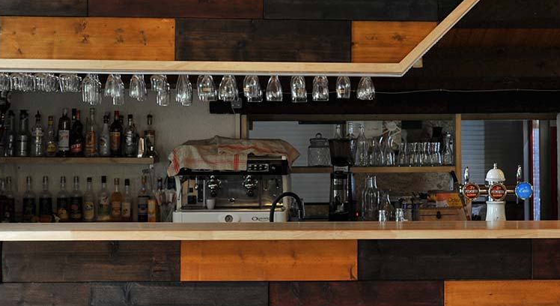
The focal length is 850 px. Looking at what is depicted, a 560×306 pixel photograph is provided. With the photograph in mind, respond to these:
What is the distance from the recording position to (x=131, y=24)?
13.7ft

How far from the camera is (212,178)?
712 cm

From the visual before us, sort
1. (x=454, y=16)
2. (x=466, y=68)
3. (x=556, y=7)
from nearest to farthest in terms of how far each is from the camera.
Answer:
(x=454, y=16) → (x=556, y=7) → (x=466, y=68)

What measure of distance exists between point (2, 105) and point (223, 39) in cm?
311

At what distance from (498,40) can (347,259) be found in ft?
11.1

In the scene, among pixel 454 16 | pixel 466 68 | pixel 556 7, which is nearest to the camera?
pixel 454 16

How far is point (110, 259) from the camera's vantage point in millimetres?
4194

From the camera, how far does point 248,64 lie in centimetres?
409

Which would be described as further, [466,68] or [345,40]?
[466,68]

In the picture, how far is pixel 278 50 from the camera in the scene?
4123 millimetres

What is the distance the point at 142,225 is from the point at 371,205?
3481 mm

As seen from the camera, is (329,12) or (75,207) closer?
(329,12)

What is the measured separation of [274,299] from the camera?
4.13 metres

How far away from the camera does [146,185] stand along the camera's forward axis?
25.1 ft

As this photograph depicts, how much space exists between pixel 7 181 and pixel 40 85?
9.34 ft

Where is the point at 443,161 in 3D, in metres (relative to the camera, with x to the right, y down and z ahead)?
(1.45, 0.08, 7.50)

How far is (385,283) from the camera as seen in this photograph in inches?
161

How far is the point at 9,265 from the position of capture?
13.9 feet

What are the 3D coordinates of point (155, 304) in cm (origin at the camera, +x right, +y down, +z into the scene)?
(-58, 72, 418)

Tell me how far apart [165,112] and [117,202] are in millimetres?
874

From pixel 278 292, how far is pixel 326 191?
491cm

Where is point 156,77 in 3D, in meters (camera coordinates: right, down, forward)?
(-0.60, -0.37, 4.33)

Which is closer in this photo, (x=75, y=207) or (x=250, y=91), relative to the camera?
(x=250, y=91)
